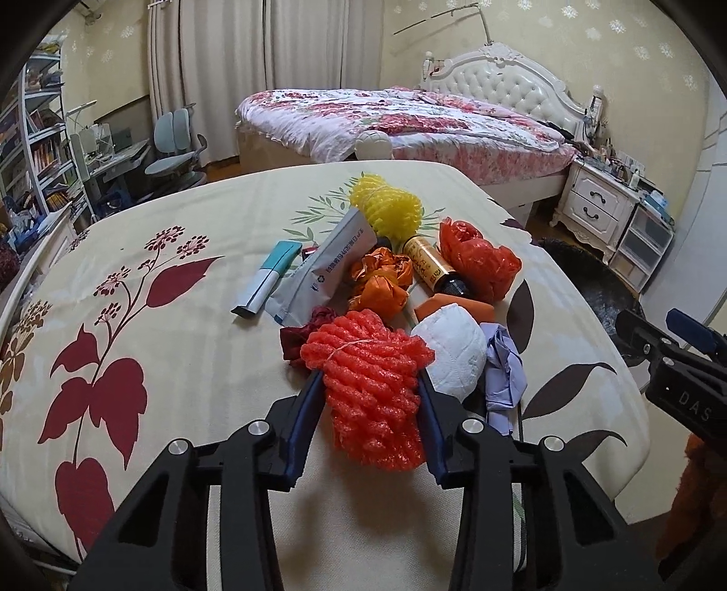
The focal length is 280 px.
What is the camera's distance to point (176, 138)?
163.9 cm

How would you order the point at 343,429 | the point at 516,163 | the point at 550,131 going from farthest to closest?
the point at 550,131, the point at 516,163, the point at 343,429

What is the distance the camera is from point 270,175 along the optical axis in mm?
392

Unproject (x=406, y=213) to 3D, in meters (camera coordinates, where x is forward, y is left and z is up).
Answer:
(0.233, -0.036, 0.080)

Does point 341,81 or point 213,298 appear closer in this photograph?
point 213,298

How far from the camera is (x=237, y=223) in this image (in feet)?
0.929

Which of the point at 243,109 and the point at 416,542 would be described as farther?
the point at 243,109

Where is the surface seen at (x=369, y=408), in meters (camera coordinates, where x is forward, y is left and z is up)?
(0.090, -0.001, -0.035)

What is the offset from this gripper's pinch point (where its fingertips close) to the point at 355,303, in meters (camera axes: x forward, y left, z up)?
(0.042, 0.006, 0.036)

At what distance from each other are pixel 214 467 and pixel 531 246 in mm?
344

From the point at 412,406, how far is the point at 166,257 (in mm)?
289

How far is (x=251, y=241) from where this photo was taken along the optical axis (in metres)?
0.257

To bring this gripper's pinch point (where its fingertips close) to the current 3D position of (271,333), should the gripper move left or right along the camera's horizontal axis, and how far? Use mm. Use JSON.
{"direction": "left", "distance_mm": 64}

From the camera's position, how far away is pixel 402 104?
1.124 metres

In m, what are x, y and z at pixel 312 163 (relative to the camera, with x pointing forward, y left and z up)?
(0.705, 0.149, 0.399)

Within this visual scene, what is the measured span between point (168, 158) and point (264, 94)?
99.1 cm

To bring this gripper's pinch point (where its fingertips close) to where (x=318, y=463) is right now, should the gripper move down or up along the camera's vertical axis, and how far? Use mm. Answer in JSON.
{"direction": "down", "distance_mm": 46}

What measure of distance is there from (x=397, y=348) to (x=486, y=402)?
7.5 cm

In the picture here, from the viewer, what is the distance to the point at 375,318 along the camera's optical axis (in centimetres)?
12.6

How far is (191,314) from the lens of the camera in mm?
190

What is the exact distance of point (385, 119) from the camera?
70.7cm

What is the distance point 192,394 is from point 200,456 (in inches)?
3.97

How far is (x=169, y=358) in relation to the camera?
16.1cm

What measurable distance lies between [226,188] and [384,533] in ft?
1.480

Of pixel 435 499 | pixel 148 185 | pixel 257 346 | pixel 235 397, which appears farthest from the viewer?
pixel 148 185

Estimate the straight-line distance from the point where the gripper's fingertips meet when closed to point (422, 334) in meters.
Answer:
0.037

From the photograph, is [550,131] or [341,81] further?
[341,81]
